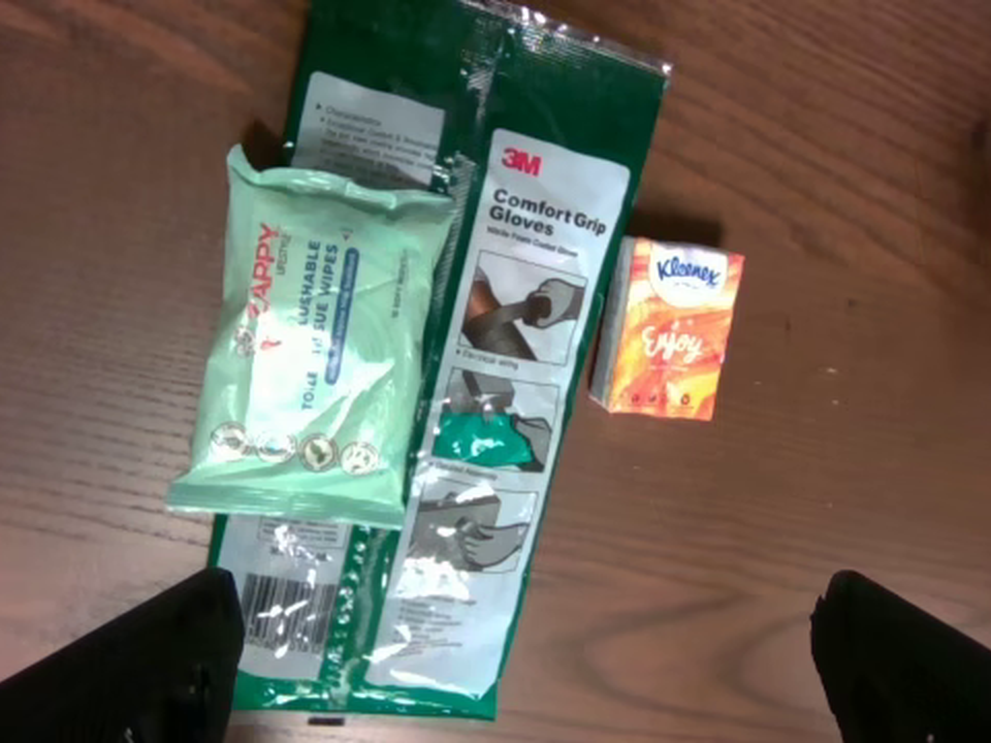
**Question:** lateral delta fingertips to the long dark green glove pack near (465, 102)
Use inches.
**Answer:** 0.9 inches to the left

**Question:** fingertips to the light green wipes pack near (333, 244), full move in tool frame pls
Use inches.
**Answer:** 2.5 inches to the left, 0.5 inches up, 5.9 inches forward

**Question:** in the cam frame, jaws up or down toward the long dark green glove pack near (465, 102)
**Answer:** up

